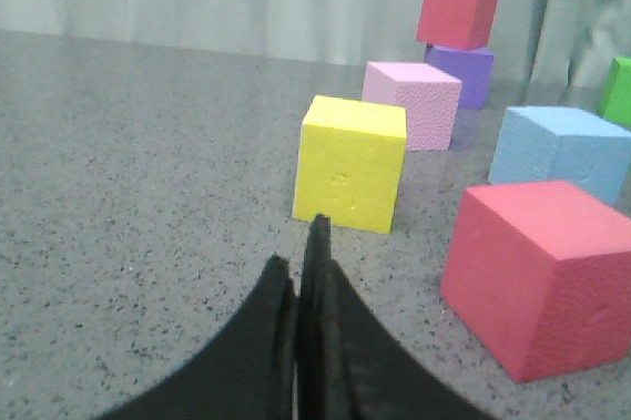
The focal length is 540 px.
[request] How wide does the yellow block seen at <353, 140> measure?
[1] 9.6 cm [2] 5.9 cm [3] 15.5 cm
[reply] 2
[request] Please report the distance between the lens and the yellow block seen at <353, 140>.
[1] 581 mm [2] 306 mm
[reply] 2
